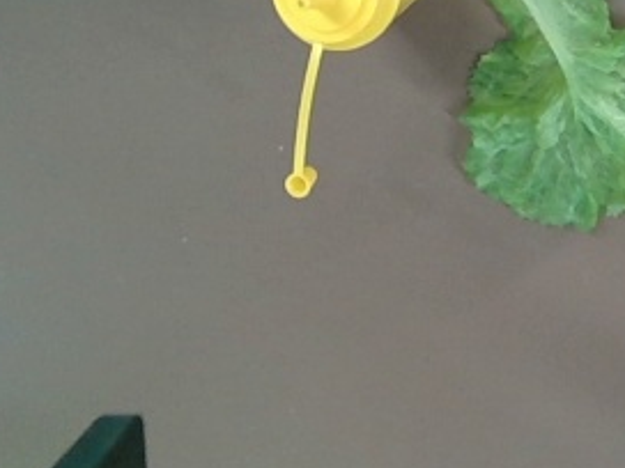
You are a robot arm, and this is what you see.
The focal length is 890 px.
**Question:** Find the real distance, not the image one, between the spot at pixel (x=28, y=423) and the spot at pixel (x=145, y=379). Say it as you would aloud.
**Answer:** nine centimetres

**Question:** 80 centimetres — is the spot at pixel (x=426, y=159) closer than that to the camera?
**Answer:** yes

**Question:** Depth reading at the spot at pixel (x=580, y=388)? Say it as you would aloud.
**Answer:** fifty-one centimetres

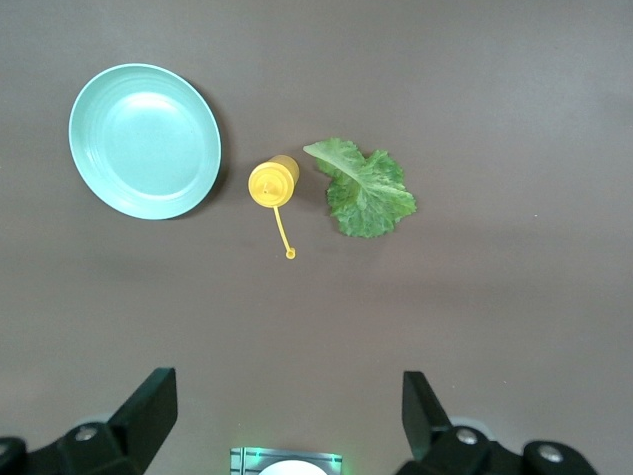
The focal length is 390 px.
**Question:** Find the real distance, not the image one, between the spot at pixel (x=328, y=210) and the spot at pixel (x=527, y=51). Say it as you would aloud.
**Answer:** thirty-three centimetres

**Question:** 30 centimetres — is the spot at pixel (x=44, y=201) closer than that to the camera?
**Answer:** no

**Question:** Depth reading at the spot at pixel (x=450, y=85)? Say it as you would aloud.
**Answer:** fifty centimetres

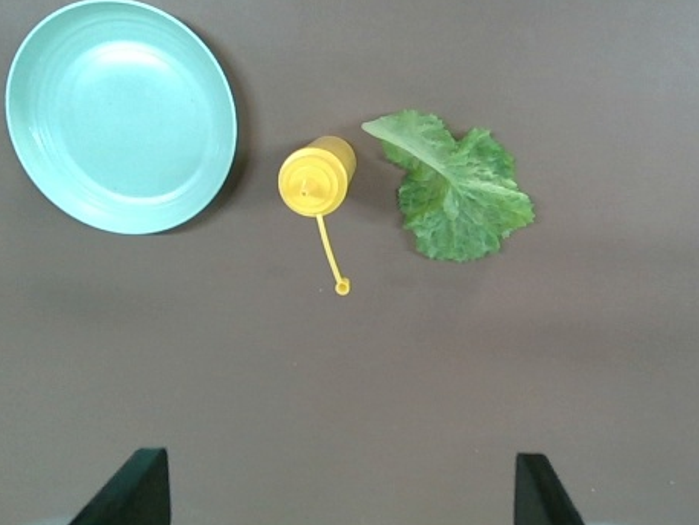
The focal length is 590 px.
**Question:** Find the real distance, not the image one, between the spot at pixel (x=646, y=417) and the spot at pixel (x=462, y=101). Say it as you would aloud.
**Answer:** thirty-seven centimetres

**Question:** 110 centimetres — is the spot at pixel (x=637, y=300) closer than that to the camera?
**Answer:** yes

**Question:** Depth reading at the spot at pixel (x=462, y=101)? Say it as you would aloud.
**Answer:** fifty-two centimetres

